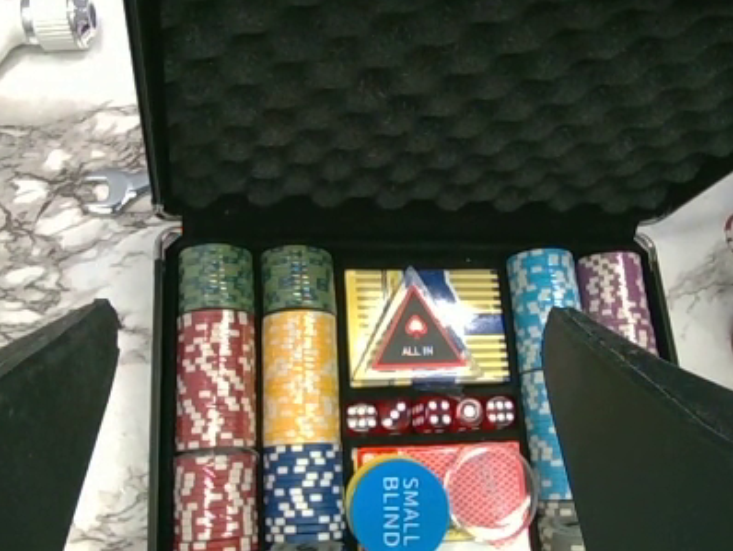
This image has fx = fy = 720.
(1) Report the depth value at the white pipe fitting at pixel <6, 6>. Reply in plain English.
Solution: Seen from the camera, the white pipe fitting at pixel <6, 6> lies at a depth of 16.4 inches.
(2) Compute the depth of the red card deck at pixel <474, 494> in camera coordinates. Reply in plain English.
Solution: From the viewpoint of this photo, the red card deck at pixel <474, 494> is 15.1 inches away.
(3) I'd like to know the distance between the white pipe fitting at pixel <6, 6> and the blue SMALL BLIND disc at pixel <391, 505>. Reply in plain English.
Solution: From the white pipe fitting at pixel <6, 6> to the blue SMALL BLIND disc at pixel <391, 505> it is 14.2 inches.
